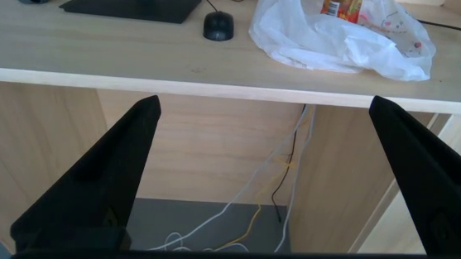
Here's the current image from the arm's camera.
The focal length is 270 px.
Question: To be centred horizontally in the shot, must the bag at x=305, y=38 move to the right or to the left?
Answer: left

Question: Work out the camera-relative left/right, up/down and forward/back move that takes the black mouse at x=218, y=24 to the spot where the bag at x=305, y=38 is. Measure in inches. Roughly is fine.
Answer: right 5, down 2 and back 3

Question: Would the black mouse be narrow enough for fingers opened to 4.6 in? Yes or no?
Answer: Yes

